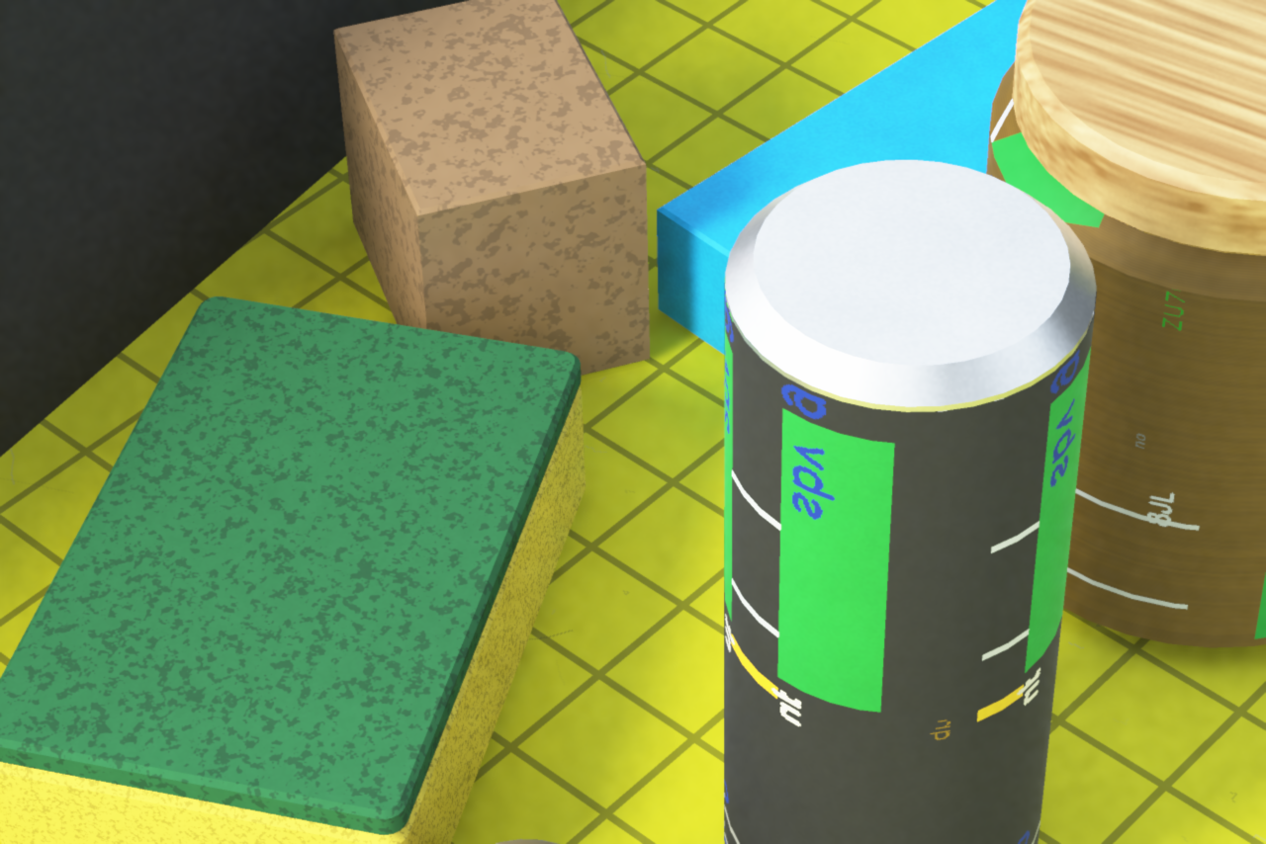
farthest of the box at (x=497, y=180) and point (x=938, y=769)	the box at (x=497, y=180)
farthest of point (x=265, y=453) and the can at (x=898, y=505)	point (x=265, y=453)
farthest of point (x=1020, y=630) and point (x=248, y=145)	point (x=248, y=145)
